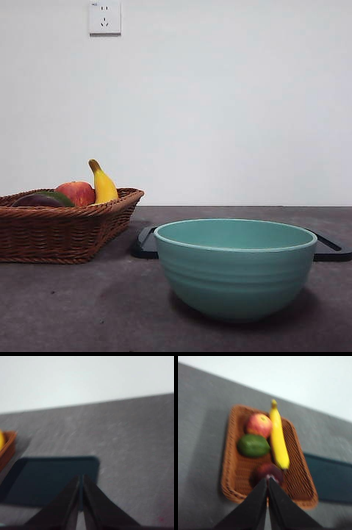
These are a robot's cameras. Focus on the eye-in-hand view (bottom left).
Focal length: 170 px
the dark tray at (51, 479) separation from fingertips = 34.6 cm
